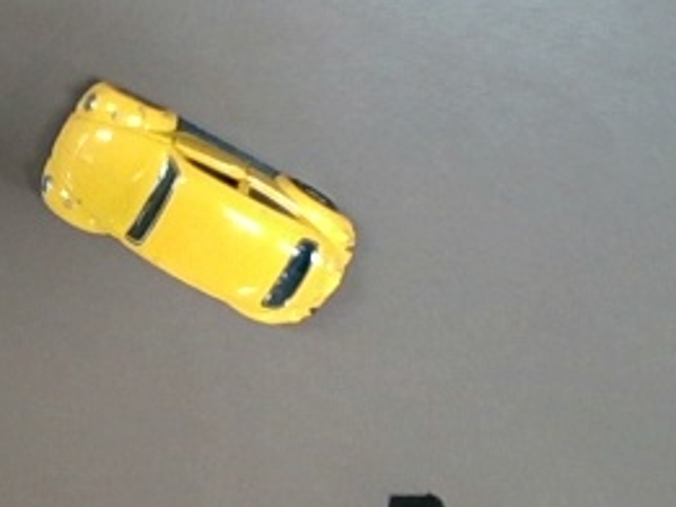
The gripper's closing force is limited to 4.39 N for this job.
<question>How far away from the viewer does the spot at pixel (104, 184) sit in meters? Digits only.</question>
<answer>0.292</answer>
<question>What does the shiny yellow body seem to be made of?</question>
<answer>Painted metal or plastic</answer>
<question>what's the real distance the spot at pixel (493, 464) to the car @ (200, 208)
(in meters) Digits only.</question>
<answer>0.150</answer>
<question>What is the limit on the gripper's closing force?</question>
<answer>The gripper's closing force is limited to 4.39 N.</answer>
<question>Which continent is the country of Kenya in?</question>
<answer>Kenya is in Africa.</answer>
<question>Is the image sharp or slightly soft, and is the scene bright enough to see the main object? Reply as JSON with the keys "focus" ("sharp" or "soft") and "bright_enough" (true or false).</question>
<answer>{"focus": "soft", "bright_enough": true}</answer>
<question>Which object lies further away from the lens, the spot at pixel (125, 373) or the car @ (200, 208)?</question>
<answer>spot at pixel (125, 373)</answer>
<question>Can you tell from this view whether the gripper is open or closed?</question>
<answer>No, it can't be told</answer>
